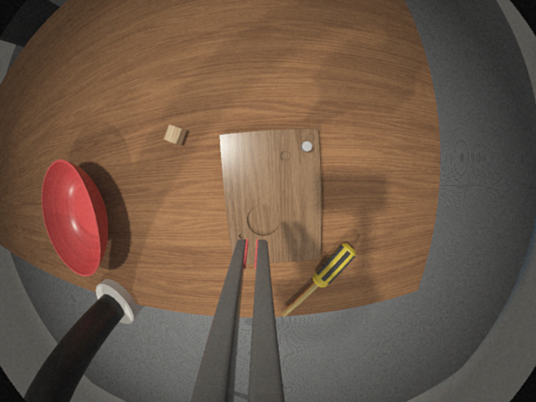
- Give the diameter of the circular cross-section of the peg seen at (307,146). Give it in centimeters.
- 1cm.
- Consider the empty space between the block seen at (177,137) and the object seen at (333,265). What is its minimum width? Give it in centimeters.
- 22cm.
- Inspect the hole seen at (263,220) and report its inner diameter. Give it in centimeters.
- 4cm.
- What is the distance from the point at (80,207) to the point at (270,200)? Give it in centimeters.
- 30cm.
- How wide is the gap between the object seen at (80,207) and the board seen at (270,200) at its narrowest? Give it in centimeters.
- 16cm.
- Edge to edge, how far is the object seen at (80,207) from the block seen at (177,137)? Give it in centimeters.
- 11cm.
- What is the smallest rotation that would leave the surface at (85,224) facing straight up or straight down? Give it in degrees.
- 1 deg.
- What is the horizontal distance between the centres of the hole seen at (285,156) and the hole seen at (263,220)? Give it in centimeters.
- 7cm.
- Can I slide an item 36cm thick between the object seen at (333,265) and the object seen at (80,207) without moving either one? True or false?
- False.
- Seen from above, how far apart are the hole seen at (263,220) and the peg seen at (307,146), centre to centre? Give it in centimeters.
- 9cm.
